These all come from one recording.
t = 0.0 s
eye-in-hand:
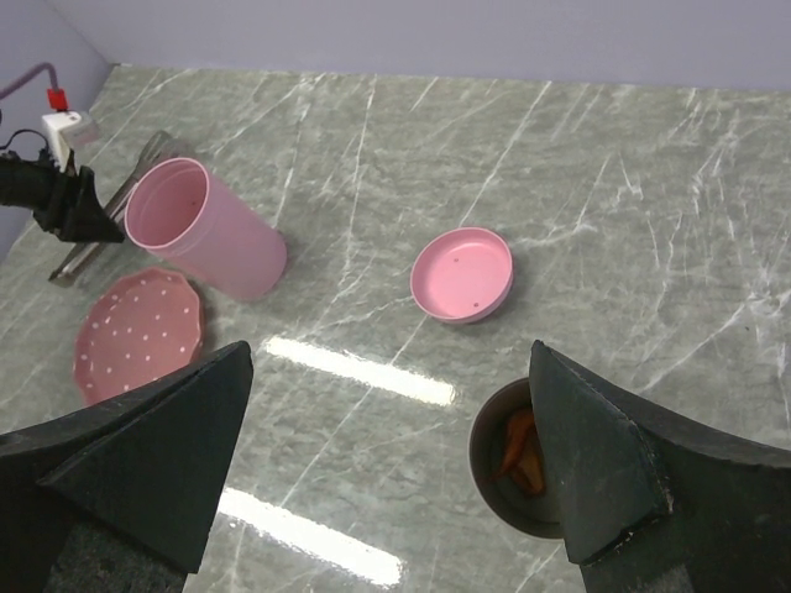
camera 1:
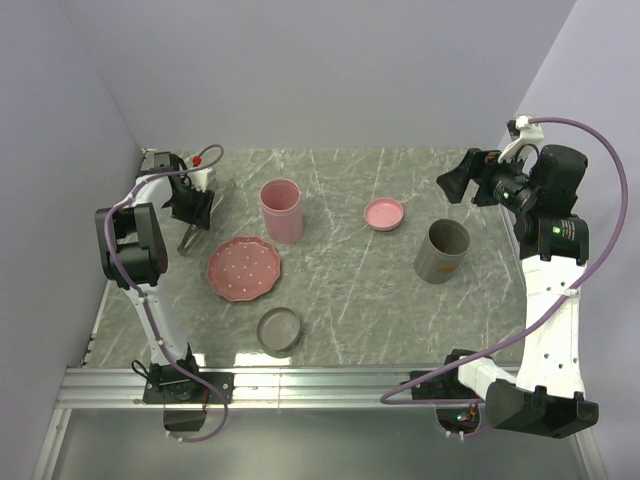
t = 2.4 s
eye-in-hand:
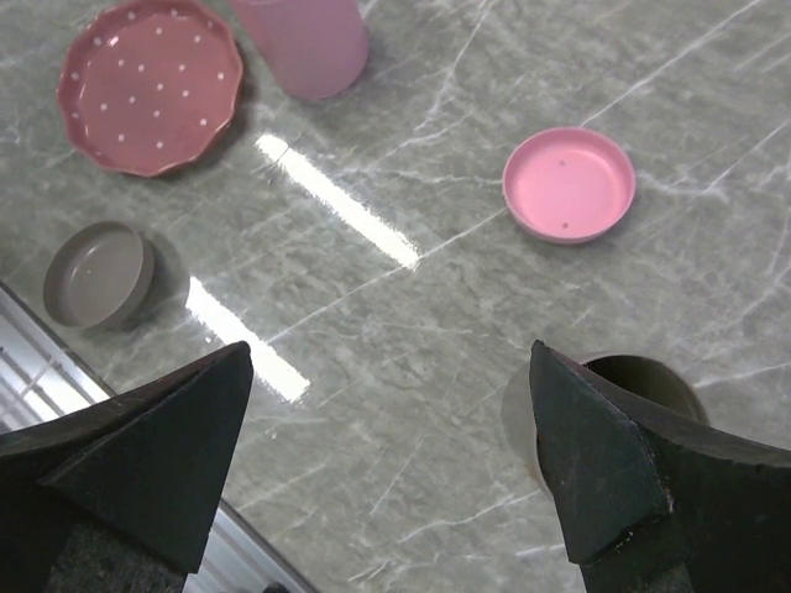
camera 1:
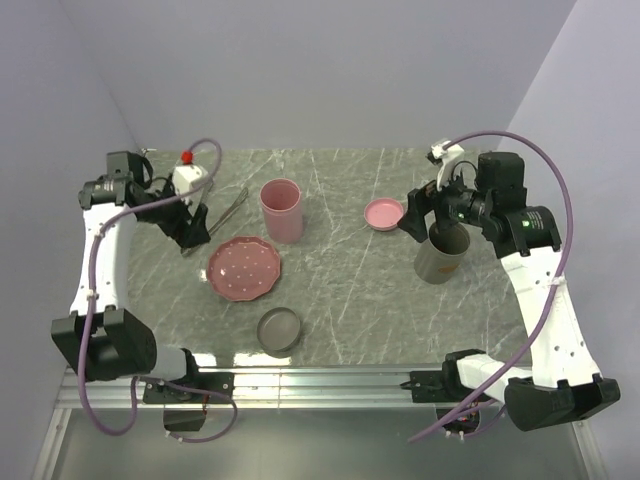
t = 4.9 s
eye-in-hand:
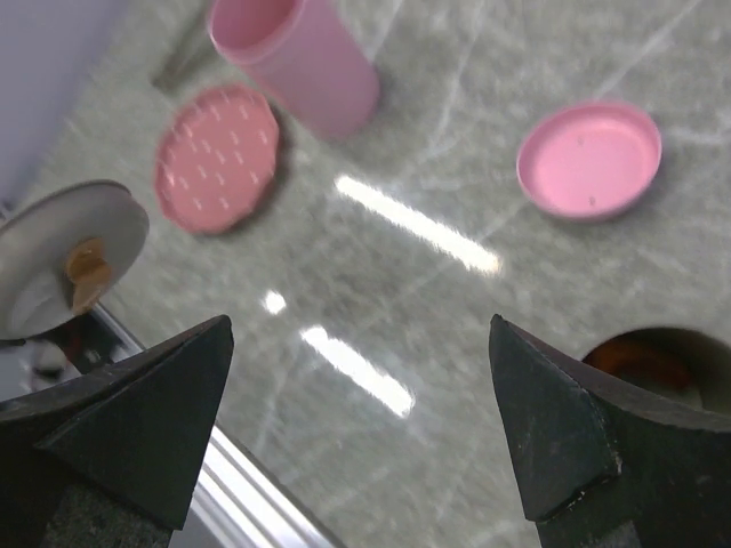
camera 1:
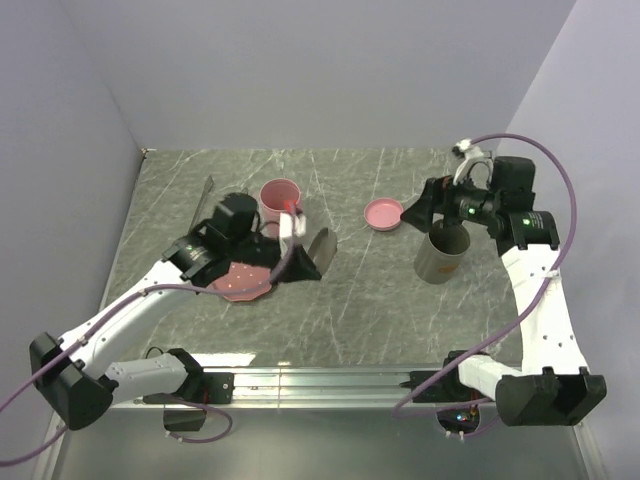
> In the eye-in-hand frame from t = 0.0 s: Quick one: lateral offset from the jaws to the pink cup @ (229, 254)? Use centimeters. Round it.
left by 19
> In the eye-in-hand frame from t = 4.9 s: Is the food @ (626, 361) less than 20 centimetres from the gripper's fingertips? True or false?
false
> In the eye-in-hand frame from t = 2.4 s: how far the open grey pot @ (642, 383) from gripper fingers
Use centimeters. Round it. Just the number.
24
